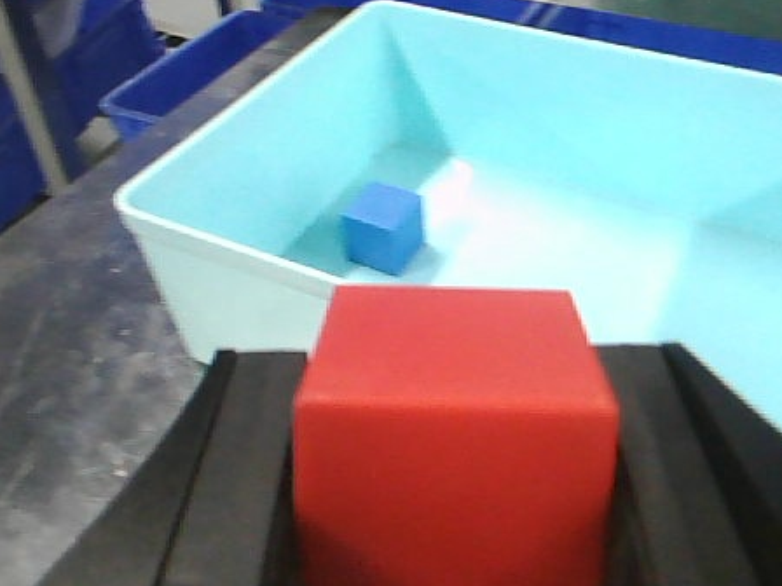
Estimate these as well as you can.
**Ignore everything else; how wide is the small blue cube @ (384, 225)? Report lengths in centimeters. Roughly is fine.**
I'd say 5cm.

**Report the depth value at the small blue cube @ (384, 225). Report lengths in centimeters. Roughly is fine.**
The depth is 47cm.

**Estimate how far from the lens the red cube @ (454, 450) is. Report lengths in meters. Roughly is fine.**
Looks like 0.09m.

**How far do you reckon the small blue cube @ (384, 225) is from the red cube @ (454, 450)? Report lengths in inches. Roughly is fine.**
Approximately 15in.

